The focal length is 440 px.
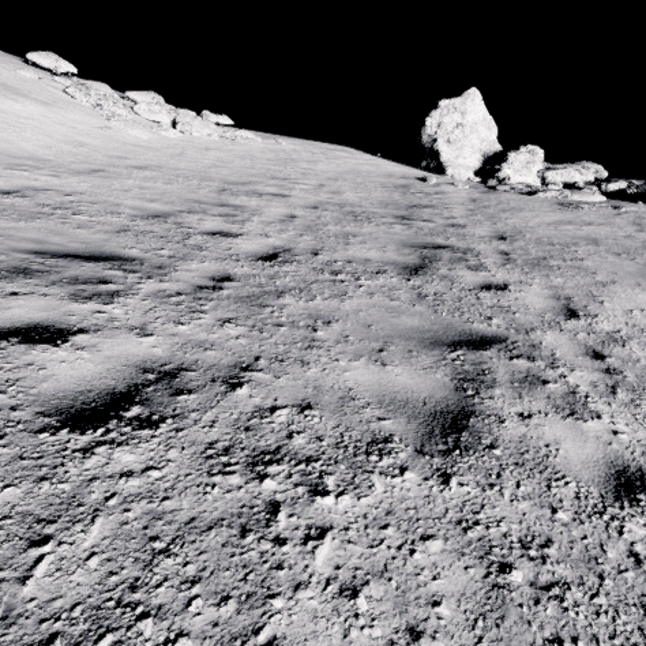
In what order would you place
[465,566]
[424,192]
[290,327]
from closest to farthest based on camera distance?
[465,566] → [290,327] → [424,192]

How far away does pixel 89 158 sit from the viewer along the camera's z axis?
9.86 metres

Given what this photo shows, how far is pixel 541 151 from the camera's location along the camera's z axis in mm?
17167

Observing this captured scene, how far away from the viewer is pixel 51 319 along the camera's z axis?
3.20 meters

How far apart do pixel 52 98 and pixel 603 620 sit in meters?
16.7

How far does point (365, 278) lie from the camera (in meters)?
6.09

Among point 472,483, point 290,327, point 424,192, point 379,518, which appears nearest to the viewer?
point 379,518

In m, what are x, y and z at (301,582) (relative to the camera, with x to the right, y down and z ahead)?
(-0.08, 1.04, 1.65)

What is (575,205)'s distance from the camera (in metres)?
13.6

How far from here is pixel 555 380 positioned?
13.1 ft

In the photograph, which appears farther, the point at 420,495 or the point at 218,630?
the point at 420,495

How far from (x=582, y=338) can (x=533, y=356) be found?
1211 mm

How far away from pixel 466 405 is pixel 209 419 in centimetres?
190

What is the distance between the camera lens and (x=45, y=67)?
53.0 ft

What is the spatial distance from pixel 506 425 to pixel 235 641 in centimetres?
238

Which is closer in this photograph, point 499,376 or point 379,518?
point 379,518

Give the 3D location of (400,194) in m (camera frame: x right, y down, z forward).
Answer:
(2.18, -3.66, 13.23)

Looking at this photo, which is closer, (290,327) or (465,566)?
(465,566)

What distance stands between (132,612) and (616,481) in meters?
2.83

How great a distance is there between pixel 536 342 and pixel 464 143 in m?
14.8

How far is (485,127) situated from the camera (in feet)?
59.5

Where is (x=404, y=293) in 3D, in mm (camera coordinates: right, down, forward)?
(1026, -350, 5762)

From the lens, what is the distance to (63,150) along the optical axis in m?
10.0
